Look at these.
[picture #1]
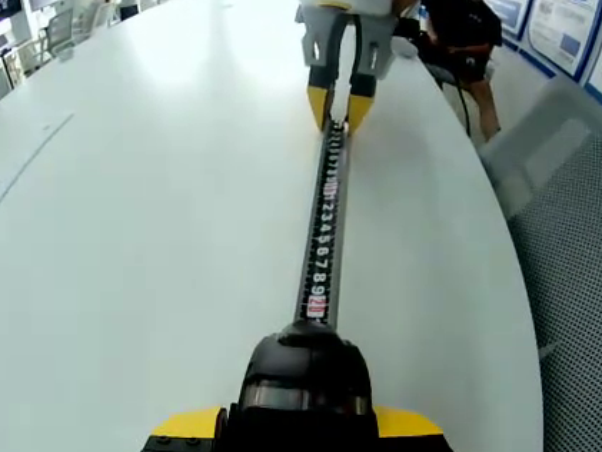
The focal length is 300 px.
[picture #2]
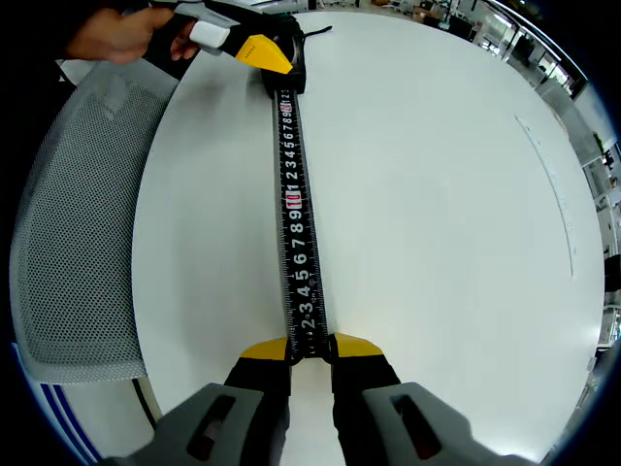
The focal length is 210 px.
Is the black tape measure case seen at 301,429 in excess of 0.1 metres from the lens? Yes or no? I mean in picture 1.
no
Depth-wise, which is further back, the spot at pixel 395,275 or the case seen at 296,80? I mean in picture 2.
the case seen at 296,80
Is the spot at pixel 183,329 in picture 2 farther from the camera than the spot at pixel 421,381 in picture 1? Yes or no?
no
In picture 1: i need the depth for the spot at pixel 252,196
0.246 metres
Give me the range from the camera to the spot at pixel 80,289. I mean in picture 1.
0.182 metres
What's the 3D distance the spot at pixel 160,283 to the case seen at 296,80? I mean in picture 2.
0.226 metres
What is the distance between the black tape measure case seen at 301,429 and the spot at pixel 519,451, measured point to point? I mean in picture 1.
0.180 metres
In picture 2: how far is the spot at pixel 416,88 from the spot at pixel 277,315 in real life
0.281 metres
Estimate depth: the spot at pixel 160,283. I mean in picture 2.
0.137 metres
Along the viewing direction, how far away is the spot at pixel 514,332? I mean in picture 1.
0.178 metres
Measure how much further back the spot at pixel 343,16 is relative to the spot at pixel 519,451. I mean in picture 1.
0.115 metres
